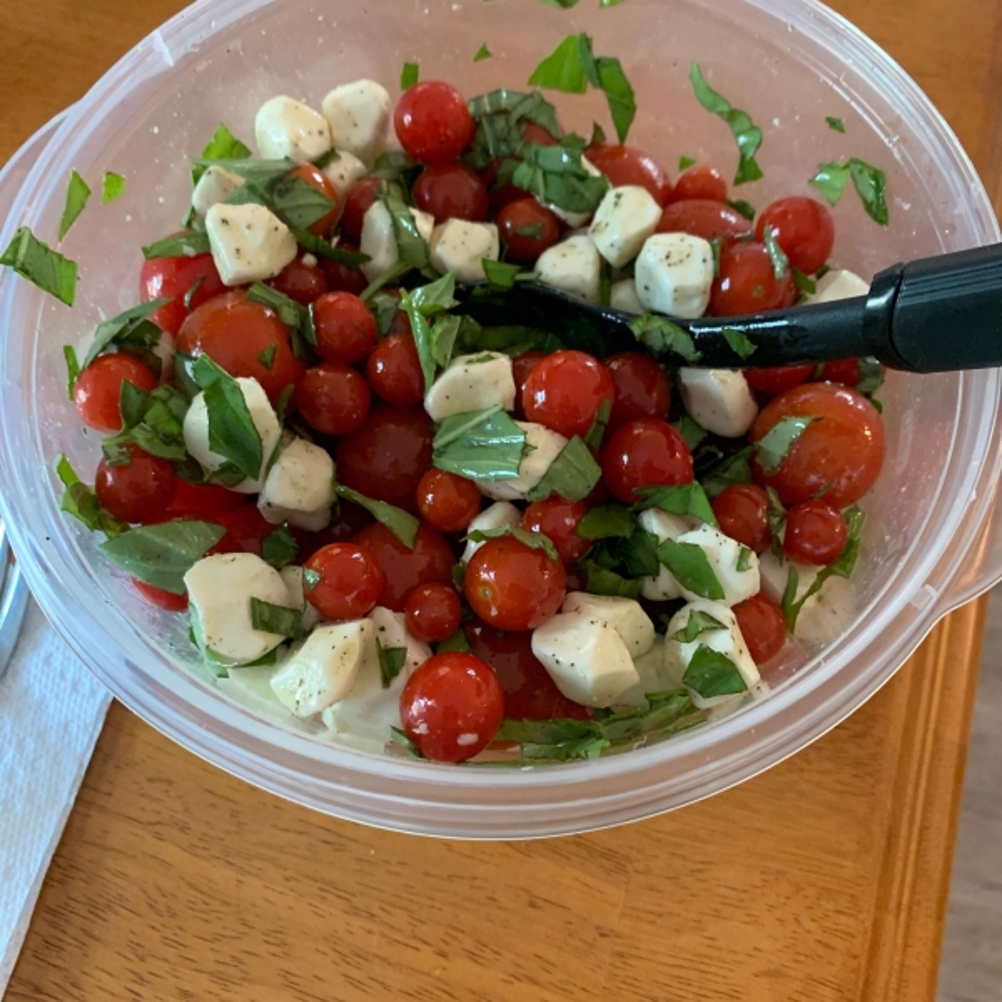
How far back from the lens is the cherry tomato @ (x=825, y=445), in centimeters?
34.0 cm.
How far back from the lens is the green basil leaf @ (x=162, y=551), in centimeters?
32.7 cm.
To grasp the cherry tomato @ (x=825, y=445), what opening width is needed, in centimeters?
3.0 cm.
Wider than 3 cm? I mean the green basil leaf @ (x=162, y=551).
No.
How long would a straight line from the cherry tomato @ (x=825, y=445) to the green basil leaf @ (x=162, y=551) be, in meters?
0.154 m.
